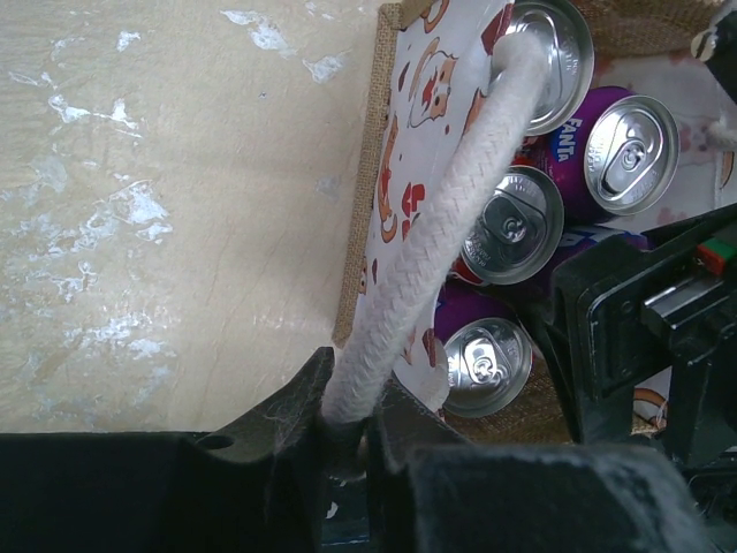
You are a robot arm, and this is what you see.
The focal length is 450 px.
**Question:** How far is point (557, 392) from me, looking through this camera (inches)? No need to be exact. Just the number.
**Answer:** 8

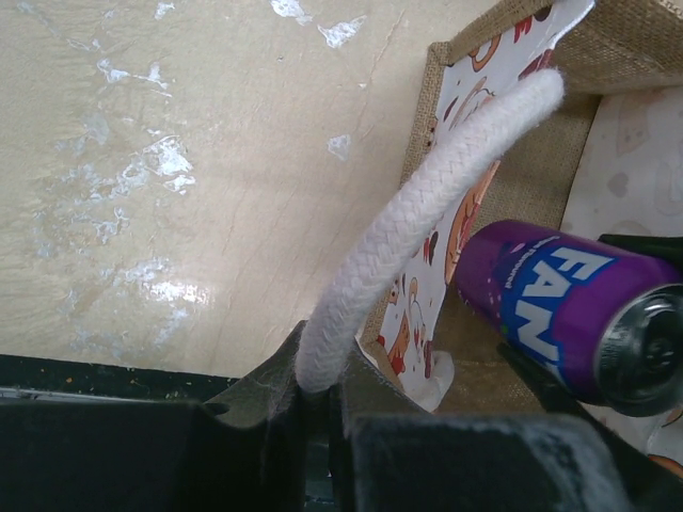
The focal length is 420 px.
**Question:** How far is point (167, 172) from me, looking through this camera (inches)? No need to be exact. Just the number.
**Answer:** 11

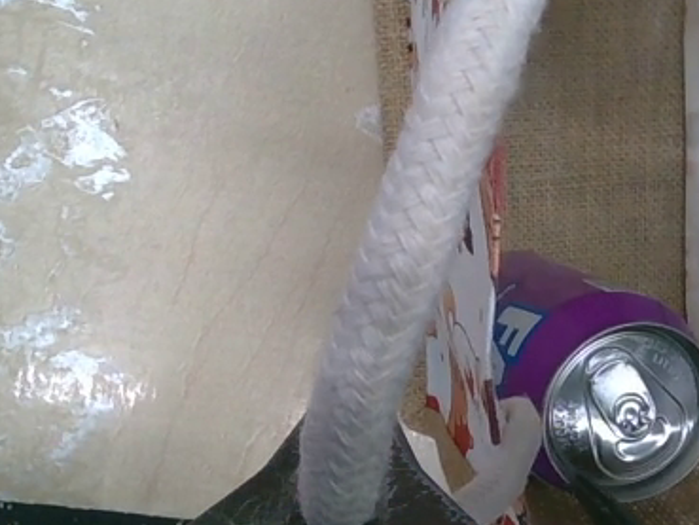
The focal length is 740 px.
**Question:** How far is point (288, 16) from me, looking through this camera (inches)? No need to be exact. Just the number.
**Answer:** 11

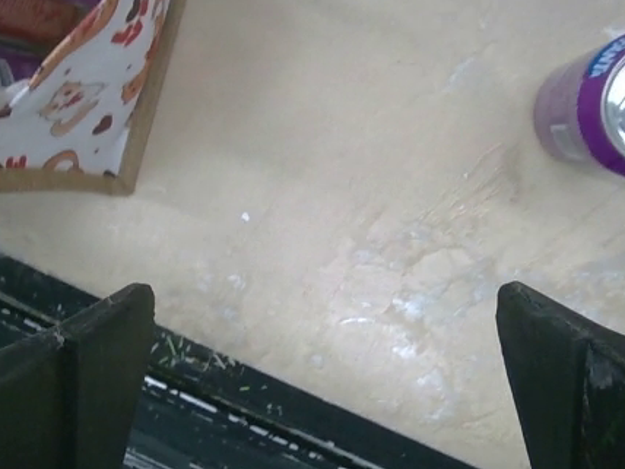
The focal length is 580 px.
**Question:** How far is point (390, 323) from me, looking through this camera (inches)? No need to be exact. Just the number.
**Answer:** 15

